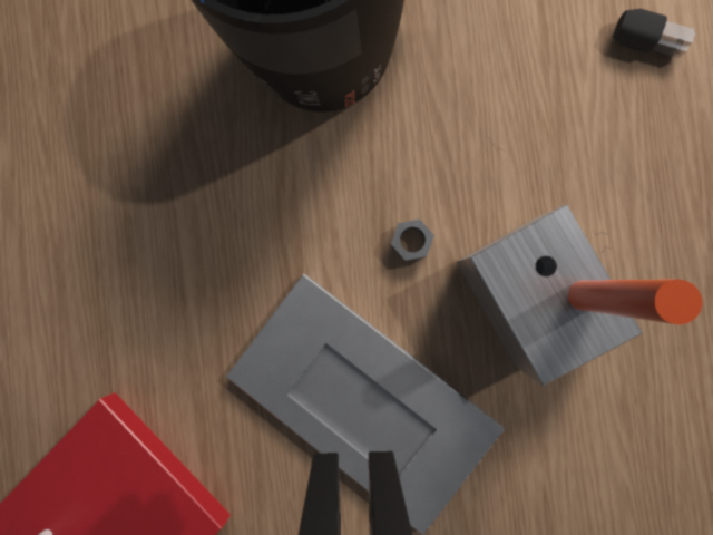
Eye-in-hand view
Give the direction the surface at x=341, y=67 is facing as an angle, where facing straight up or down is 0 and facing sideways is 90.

approximately 87 degrees

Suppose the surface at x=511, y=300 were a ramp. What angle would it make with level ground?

approximately 0 degrees

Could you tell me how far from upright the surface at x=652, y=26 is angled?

approximately 90 degrees

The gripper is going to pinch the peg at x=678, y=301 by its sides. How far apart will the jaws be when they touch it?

approximately 1.3 centimeters

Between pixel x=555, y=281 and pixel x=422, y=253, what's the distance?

approximately 6.4 centimeters

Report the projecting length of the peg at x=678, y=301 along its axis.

approximately 6.4 centimeters

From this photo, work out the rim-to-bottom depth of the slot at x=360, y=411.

approximately 0.3 centimeters

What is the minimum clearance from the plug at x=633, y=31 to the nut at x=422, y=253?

approximately 13.5 centimeters

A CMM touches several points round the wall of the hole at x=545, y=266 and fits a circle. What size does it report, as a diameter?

approximately 0.9 centimeters

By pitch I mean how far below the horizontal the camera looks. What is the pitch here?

approximately 85 degrees

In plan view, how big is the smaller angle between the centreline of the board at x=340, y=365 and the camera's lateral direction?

approximately 37 degrees

